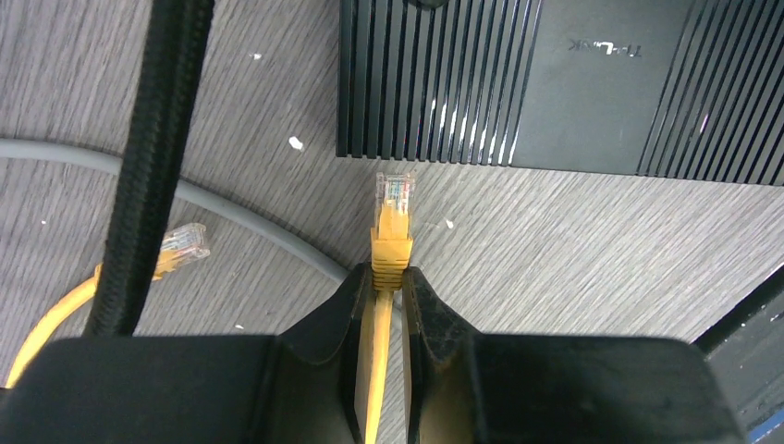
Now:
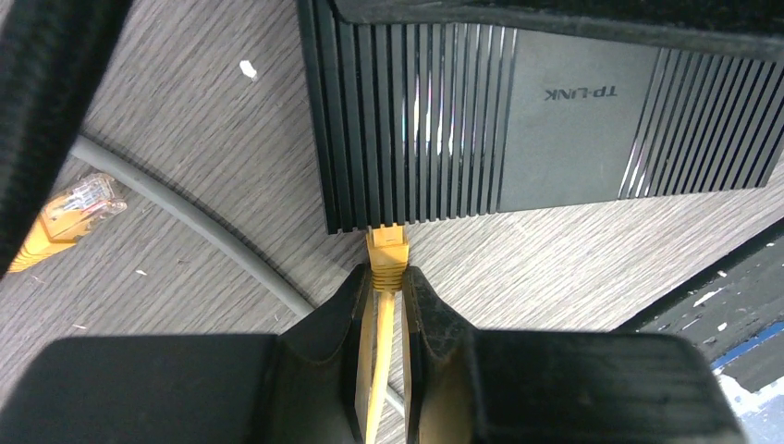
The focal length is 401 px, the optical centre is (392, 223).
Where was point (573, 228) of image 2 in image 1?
[630, 225]
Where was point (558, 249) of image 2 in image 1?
[620, 249]
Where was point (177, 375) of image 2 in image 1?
on the gripper
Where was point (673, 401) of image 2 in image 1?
on the gripper
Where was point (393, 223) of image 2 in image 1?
moved
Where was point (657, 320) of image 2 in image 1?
[766, 309]
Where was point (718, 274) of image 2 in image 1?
out of view
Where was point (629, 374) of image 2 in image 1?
on the gripper
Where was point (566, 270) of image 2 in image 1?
[635, 269]
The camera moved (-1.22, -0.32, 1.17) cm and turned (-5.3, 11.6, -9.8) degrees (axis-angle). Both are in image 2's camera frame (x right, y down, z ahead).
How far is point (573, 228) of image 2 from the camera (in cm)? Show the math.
Match in image 1: (630, 225)
Lens distortion: small
With the camera's turn undone = (630, 225) rotated by (5.3, -11.6, 9.8) degrees = (531, 220)
Shift in x = 531 − 573 = -42 px
Pixels from centre = 531 − 392 = 139 px
Depth = (focal length × move right − pixels from centre × move ahead) / shift = (401 × (-1.22) − 139 × 1.17) / (-42) = (-489.22 − 162.63) / (-42) = -651.85 / (-42) = 15.5 cm
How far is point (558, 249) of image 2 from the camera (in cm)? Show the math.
Match in image 1: (620, 249)
Lens distortion: small
With the camera's turn undone = (620, 249) rotated by (5.3, -11.6, 9.8) degrees = (518, 240)
Shift in x = 518 − 558 = -40 px
Pixels from centre = 518 − 392 = 126 px
Depth = (focal length × move right − pixels from centre × move ahead) / shift = (401 × (-1.22) − 126 × 1.17) / (-40) = (-489.22 − 147.42) / (-40) = -636.64 / (-40) = 15.9 cm
